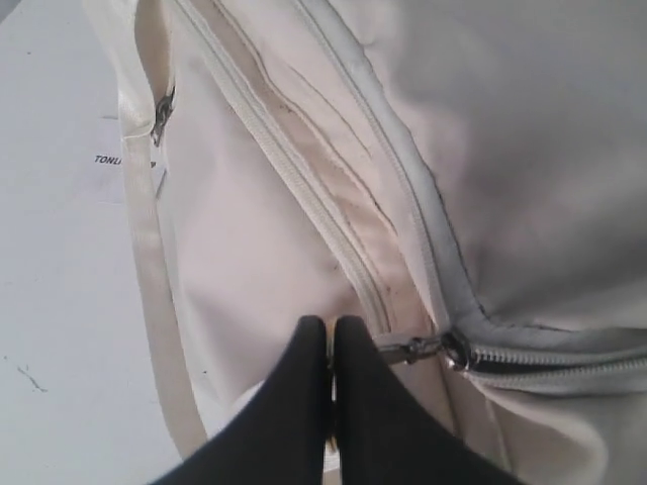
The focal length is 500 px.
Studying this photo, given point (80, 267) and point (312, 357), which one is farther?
point (80, 267)

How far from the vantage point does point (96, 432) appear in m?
0.310

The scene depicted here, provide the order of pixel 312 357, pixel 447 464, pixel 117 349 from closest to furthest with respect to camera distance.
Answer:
pixel 447 464 → pixel 312 357 → pixel 117 349

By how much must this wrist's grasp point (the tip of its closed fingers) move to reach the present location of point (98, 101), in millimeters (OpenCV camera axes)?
(-178, -126, 278)

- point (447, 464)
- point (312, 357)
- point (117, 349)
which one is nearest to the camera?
point (447, 464)

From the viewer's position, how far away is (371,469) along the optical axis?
6.2 centimetres

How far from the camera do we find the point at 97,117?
39.3 centimetres

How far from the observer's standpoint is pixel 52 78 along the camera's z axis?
41.8cm

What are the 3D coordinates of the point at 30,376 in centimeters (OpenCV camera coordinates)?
(-19.4, 10.4, 33.5)

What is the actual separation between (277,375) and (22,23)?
19.60 inches

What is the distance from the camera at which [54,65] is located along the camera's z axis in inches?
16.66

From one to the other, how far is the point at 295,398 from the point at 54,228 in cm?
35.1

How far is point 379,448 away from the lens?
6.7 cm

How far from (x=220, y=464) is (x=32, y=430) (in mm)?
326

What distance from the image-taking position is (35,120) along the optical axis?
15.90 inches

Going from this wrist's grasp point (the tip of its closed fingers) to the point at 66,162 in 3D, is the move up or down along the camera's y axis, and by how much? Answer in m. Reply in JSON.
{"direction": "up", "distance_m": 0.076}

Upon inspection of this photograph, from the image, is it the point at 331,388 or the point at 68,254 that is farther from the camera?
the point at 68,254

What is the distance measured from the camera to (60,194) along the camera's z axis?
1.242ft

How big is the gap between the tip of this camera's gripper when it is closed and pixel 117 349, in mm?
255

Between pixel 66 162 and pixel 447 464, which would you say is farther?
pixel 66 162

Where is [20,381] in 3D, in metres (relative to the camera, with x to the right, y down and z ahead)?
(-0.201, 0.108, 0.336)

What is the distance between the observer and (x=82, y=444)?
12.18 inches

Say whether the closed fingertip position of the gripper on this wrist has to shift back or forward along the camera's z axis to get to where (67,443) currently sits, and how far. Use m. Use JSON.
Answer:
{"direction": "forward", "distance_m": 0.192}

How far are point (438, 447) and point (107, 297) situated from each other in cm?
32.2

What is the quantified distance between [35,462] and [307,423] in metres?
0.318

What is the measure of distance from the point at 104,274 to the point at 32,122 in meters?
0.151

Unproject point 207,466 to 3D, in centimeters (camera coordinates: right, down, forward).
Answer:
(-1.4, 3.1, 6.3)
